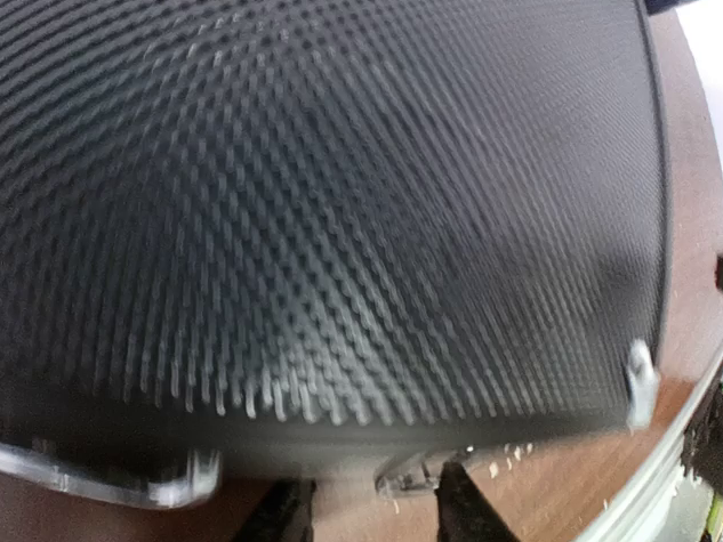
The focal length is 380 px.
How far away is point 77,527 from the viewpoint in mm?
71

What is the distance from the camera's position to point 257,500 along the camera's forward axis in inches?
3.77

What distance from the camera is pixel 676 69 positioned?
0.896 ft

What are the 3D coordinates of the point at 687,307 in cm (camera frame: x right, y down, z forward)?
(27.7, 2.9, 24.5)

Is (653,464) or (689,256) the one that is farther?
(689,256)

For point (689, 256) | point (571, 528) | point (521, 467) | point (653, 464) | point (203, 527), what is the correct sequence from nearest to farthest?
point (203, 527), point (521, 467), point (571, 528), point (653, 464), point (689, 256)

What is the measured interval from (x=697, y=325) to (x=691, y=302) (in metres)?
0.037

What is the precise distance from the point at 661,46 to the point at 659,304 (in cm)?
36.6

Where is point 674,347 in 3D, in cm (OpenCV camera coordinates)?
(24.9, 5.9, 23.2)

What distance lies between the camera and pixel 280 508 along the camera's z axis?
0.227 ft

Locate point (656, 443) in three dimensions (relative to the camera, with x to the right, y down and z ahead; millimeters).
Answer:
(238, 138, 225)

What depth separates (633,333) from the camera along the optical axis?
0.074m

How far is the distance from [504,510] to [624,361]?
0.369 ft

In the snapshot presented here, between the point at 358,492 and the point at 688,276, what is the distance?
31.9 cm

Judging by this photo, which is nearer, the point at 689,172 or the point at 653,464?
the point at 653,464

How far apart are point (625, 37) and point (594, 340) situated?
0.094 meters

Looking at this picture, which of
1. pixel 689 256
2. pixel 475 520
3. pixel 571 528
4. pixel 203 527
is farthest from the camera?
pixel 689 256

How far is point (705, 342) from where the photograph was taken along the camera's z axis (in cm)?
28.3

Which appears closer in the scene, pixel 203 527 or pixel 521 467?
pixel 203 527

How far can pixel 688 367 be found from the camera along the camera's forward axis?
10.05 inches

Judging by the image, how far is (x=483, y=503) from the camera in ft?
0.221

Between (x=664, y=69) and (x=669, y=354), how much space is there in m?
0.261

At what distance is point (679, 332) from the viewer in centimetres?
23.6
